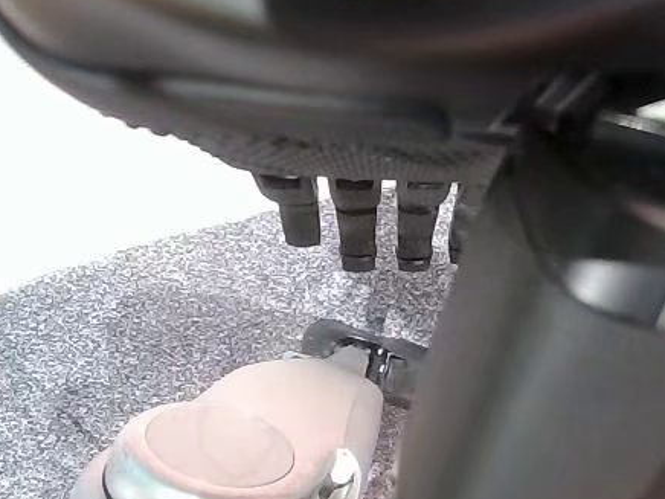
Operator: Which object lies further away from the lens, the surface at x=533, y=405 or the surface at x=90, y=394? Tell me briefly.
Robot: The surface at x=90, y=394 lies farther out.
Operator: What is the direct line distance between the surface at x=314, y=296 and the surface at x=69, y=426? Tell me briefly.
Robot: 0.289 m
Operator: Which of the surface at x=69, y=157 and the surface at x=397, y=122 is at the front, depth-wise? Tell me briefly.
Robot: I'd say the surface at x=397, y=122.
Operator: How far is the surface at x=90, y=394 from the surface at x=397, y=122? Tell me briefly.
Robot: Estimated: 0.541 m.
Operator: what is distance of the surface at x=314, y=296 to the camera
Tell me briefly.
Robot: 0.506 m or so.
Operator: How far do you reckon the surface at x=409, y=328 is from the surface at x=533, y=405? Tell me briefly.
Robot: roughly 0.454 m
Operator: In this photo, does the surface at x=409, y=328 lie less than 0.9 m from the point the shot was taken from?
Robot: yep
Operator: For this image, determine the depth of the surface at x=69, y=426. Tell me briefly.
Robot: 0.499 m.
